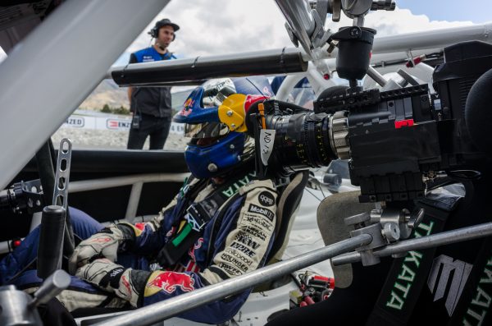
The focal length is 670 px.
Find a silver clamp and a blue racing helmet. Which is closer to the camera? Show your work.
Silver clamp: at (383, 229), depth: about 117.4 cm
Blue racing helmet: at (210, 128), depth: about 184.6 cm
Depths: 117.4 < 184.6
Answer: silver clamp
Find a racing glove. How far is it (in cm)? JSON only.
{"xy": [115, 279], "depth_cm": 167.3}
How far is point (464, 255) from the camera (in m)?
1.293
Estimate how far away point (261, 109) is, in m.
1.336
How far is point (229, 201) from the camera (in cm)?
178.1
